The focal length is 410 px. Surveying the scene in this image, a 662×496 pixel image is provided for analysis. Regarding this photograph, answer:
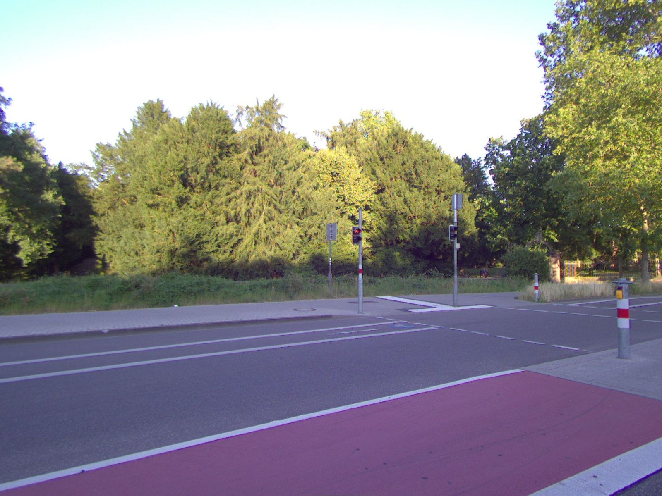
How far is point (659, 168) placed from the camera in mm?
24558

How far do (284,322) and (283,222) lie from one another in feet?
82.6

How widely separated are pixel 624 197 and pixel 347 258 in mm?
19710

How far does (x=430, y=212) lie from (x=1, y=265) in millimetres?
47092

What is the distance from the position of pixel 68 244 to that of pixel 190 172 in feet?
115

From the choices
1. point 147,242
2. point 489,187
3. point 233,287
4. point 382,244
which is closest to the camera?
point 233,287

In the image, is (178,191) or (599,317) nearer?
(599,317)

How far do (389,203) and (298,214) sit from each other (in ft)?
28.8

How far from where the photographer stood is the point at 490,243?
49.1 meters

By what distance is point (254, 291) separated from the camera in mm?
17705

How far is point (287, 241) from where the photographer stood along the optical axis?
33206 millimetres

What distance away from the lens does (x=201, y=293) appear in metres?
16.1

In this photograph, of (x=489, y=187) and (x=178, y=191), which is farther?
(x=489, y=187)

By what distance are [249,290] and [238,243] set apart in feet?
61.4

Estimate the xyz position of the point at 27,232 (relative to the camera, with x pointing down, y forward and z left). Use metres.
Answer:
(-1.30, 36.77, 26.82)

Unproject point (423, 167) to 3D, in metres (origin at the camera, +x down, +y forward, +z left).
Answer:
(-7.52, 39.51, -8.98)

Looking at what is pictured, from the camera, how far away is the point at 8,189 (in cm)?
3443

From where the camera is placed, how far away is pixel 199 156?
35.1 m

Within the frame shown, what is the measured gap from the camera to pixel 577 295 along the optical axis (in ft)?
61.4

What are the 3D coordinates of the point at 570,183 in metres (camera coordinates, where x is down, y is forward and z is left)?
(-3.83, 24.77, -14.78)

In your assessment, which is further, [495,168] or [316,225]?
[495,168]

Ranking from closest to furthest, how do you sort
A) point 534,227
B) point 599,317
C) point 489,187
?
point 599,317
point 534,227
point 489,187

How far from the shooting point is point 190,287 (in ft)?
52.6
